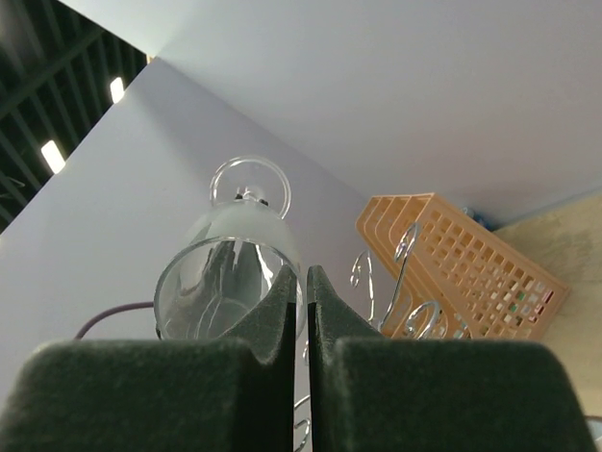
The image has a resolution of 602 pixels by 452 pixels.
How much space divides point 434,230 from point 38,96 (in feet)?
8.73

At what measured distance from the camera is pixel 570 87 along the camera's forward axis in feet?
1.83

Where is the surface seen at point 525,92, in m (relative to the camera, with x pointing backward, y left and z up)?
(-0.595, -0.359, 0.213)

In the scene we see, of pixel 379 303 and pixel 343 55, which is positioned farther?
pixel 379 303

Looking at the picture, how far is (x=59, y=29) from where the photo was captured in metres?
2.17

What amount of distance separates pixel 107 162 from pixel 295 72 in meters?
0.48

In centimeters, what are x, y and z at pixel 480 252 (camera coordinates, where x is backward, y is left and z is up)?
(-55.8, -26.9, -4.0)

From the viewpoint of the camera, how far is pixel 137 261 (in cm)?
86.2

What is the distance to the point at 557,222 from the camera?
68.8 centimetres

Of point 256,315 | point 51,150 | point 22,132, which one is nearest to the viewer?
point 256,315

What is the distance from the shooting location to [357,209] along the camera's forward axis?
104.4cm

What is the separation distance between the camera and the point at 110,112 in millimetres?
909

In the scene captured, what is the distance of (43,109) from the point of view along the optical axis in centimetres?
241.1

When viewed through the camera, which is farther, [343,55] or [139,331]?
[139,331]

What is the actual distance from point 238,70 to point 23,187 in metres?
2.54

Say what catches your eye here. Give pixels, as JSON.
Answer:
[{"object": "bowl", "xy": [225, 274]}]

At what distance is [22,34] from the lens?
2.00 m

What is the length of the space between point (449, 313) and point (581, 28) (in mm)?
454
